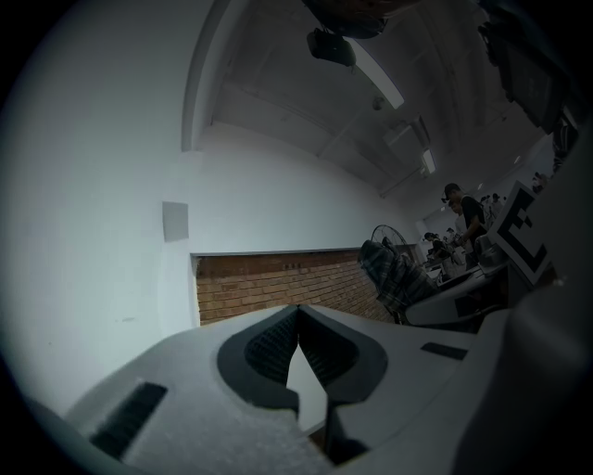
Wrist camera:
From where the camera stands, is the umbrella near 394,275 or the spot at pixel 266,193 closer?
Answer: umbrella near 394,275
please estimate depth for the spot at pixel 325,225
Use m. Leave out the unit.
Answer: 1.5
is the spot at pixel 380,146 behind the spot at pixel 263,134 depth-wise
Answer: yep
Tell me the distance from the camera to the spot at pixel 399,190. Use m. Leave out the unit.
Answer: 3.8
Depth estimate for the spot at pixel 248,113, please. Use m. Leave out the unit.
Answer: 1.4
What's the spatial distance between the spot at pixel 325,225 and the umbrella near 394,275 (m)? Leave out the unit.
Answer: 1.4
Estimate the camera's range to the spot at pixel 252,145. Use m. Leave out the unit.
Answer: 1.5
